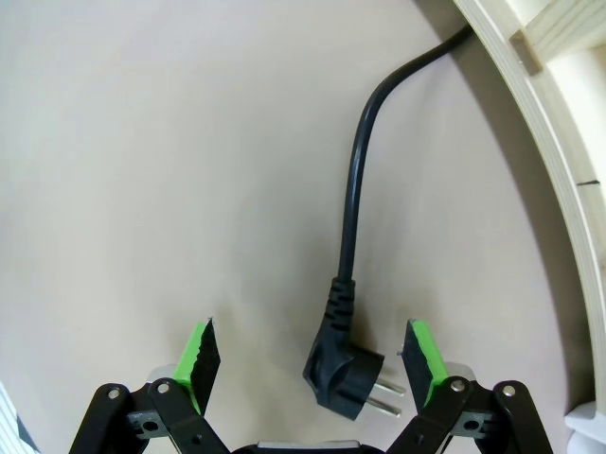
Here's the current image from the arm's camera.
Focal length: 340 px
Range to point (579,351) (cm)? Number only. 16.9
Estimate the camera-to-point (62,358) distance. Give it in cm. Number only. 18.2
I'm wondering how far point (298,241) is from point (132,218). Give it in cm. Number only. 9.6
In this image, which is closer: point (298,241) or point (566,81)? point (566,81)
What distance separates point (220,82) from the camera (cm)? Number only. 17.6
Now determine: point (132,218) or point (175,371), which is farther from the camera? point (132,218)
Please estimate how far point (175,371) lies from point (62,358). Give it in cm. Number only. 14.9
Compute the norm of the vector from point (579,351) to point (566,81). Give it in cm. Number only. 17.8
